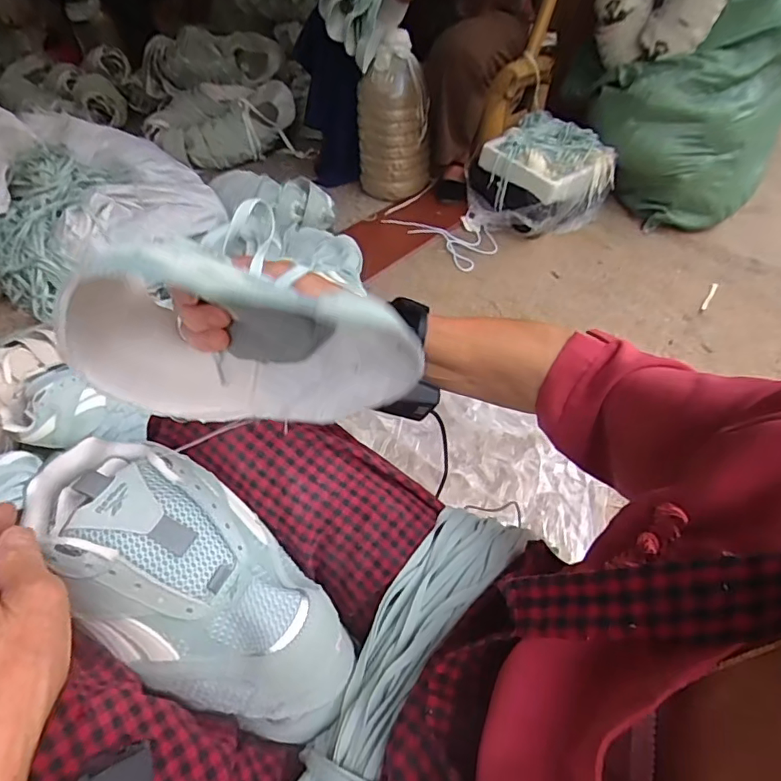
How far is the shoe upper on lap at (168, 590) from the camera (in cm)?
33.0
